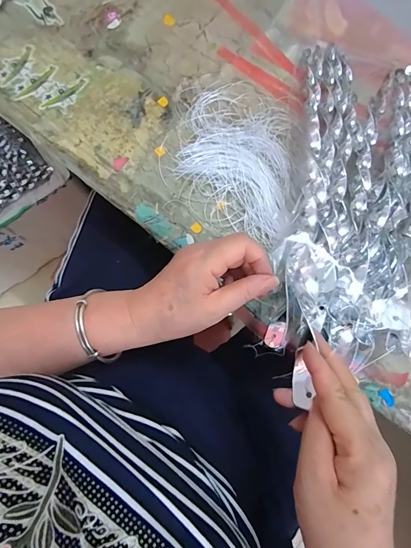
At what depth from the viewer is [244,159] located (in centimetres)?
38.2

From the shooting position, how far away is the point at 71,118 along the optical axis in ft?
1.332

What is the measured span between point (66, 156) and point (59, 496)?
340mm

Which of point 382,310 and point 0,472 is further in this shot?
point 382,310

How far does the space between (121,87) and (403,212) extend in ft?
1.139

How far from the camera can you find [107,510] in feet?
0.636

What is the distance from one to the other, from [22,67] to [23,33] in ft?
0.154

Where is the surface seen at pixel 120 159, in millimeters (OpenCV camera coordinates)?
(-94, -129, 394)

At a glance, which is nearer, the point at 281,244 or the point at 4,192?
the point at 281,244

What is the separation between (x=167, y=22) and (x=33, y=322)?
38.9 cm

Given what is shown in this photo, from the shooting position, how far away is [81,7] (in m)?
0.435

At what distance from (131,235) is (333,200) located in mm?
257

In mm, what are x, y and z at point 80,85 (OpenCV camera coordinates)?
(-148, -225, 416)

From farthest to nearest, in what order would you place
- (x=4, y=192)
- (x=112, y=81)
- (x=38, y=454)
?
(x=4, y=192), (x=112, y=81), (x=38, y=454)

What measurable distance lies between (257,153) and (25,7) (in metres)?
0.346

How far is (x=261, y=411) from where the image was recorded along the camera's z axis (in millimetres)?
397

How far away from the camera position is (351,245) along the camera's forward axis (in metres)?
0.345

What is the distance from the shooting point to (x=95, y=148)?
1.309ft

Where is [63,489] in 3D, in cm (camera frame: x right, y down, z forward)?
(-7.3, 11.1, 18.7)

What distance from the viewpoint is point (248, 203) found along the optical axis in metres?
0.375

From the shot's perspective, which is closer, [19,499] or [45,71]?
[19,499]

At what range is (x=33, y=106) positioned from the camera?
41.0 cm

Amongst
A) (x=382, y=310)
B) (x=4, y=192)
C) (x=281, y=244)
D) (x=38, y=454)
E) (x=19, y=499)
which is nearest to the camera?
(x=19, y=499)
